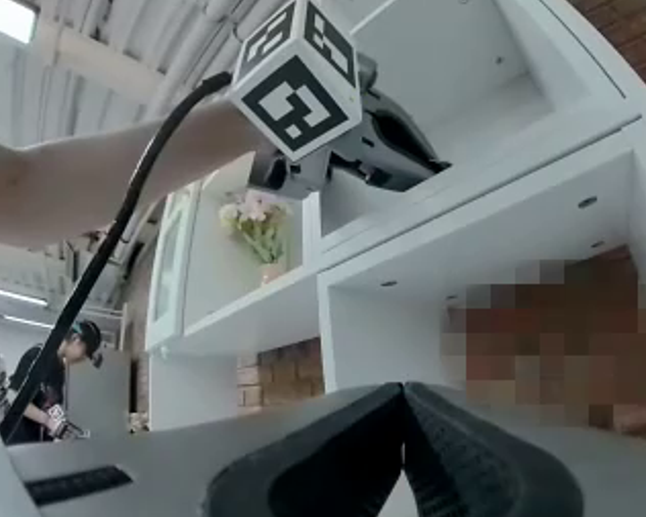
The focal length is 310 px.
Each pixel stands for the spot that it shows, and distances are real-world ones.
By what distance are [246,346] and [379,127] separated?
2.130 ft

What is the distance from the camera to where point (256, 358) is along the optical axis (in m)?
0.99

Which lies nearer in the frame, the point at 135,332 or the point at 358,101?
the point at 358,101

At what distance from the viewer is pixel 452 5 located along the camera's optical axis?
30.9cm

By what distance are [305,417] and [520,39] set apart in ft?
1.45

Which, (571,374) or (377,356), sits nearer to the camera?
(377,356)

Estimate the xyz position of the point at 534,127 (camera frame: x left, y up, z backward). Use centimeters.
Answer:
(-13.3, 8.5, -15.7)

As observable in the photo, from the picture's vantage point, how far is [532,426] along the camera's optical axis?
0.07 meters

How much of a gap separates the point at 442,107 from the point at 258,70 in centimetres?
42.3

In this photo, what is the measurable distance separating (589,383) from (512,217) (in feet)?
1.08

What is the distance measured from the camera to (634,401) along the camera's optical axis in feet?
0.83

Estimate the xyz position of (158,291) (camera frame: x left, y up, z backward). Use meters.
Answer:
(0.432, -0.088, -0.804)

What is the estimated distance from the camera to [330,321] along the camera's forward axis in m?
0.27

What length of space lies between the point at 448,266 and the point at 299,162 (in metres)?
0.16

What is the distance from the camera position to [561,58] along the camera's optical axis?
6.15 inches

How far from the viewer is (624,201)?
0.16 m

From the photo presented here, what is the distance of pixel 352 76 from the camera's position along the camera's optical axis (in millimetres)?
191

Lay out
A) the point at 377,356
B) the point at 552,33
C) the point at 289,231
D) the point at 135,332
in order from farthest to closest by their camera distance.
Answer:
1. the point at 135,332
2. the point at 289,231
3. the point at 377,356
4. the point at 552,33

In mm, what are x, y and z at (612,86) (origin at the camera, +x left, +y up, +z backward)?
(-169, 105, -117)

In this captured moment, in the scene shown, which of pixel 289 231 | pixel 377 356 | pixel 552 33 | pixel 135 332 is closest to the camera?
pixel 552 33

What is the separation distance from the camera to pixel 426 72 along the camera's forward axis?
1.364 ft

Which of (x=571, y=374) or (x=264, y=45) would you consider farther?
(x=571, y=374)

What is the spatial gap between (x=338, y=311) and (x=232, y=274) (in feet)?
1.53
